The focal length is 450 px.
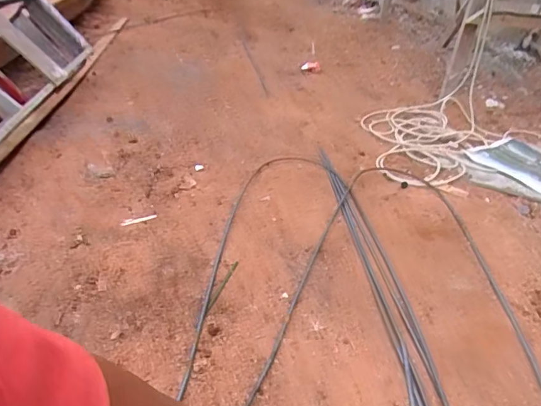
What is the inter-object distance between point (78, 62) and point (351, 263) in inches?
51.89

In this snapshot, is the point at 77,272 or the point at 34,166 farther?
the point at 34,166

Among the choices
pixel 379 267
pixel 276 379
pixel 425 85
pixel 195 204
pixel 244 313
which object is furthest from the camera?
pixel 425 85

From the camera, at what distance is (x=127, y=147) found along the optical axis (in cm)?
143.2

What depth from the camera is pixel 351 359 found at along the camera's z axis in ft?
2.56

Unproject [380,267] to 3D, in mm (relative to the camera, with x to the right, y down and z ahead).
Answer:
(249, 147, 1014)

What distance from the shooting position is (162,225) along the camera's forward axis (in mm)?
1079

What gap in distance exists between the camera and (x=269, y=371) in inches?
28.69

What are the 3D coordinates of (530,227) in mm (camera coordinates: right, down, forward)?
(725, 71, 1261)

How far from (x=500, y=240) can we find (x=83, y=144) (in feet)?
4.06

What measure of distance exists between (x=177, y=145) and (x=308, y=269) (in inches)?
28.36

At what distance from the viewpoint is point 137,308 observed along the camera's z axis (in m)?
0.81

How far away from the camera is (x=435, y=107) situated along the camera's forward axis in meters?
1.92

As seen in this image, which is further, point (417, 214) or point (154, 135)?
point (154, 135)

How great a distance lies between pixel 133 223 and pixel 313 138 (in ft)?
2.55

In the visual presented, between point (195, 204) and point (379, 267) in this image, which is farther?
point (195, 204)

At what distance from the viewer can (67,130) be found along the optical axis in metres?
1.47

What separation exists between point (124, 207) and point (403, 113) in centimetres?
124.2

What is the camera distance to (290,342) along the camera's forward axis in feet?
2.59

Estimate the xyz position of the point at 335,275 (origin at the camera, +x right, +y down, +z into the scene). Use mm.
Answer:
(141, 158, 975)

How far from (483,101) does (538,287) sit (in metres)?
1.26

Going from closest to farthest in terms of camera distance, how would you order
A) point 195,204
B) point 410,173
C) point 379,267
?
point 379,267, point 195,204, point 410,173

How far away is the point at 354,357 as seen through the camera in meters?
0.79
